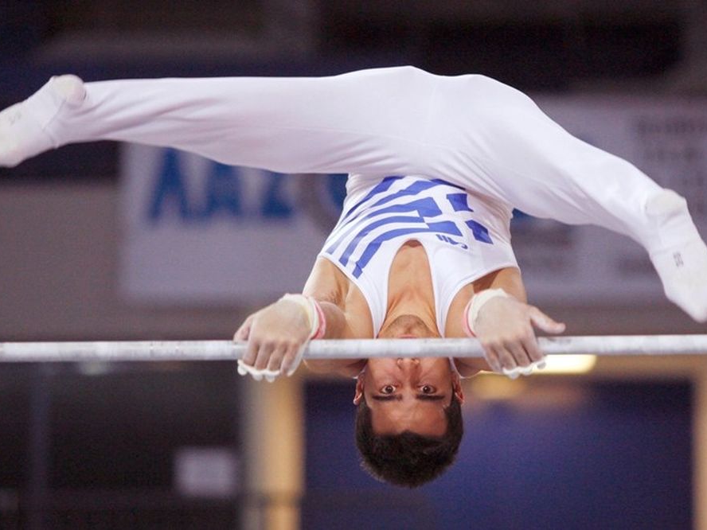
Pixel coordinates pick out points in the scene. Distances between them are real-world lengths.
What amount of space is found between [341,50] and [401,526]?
4.30 m

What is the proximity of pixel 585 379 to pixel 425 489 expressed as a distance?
1.41 m

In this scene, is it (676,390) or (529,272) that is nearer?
(529,272)

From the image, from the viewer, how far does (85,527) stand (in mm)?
12795

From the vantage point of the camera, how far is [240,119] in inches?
232

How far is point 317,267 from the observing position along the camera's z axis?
20.4ft

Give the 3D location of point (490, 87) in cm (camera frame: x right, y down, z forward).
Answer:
(33, -43, 591)

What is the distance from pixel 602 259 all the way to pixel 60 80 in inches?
268

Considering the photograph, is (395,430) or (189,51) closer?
(395,430)

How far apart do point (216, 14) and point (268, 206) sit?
10.8 ft

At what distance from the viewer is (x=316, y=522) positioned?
13539 millimetres

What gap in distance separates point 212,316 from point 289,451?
1.71m

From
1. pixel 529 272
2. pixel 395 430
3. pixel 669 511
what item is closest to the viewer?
pixel 395 430

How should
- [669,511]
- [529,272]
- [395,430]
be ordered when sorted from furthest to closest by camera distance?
[669,511] > [529,272] > [395,430]

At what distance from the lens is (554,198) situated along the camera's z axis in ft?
18.6

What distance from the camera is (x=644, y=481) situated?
14.6 meters

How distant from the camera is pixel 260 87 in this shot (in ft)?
19.3

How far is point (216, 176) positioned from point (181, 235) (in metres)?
0.37

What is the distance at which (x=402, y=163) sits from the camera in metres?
6.18

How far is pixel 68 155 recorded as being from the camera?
1325 centimetres

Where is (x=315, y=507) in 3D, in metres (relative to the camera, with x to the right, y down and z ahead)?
(-0.20, 1.29, 12.89)

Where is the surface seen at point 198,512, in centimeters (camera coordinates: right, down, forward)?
(-84, 134, 1310)

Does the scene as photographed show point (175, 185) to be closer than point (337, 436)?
Yes
